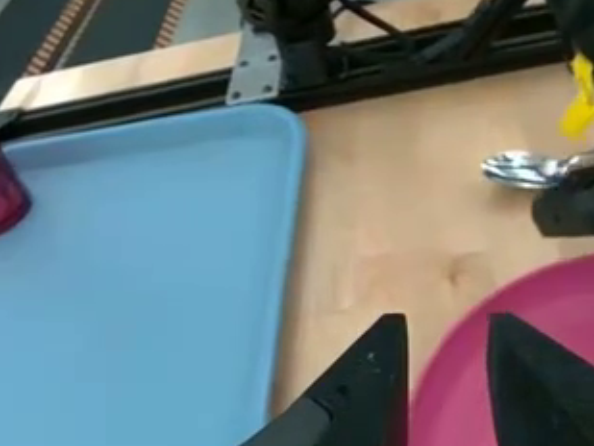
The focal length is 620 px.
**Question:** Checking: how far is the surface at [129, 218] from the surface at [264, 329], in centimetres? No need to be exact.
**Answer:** Roughly 21 cm.

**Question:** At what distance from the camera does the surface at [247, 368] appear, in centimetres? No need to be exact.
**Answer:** Roughly 40 cm.

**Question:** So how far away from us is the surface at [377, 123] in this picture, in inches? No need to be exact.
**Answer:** Roughly 21 in.

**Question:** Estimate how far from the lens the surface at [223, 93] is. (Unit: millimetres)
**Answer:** Roughly 635 mm.

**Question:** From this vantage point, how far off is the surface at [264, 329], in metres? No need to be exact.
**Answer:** Roughly 0.39 m.

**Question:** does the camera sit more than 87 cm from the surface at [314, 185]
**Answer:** No.

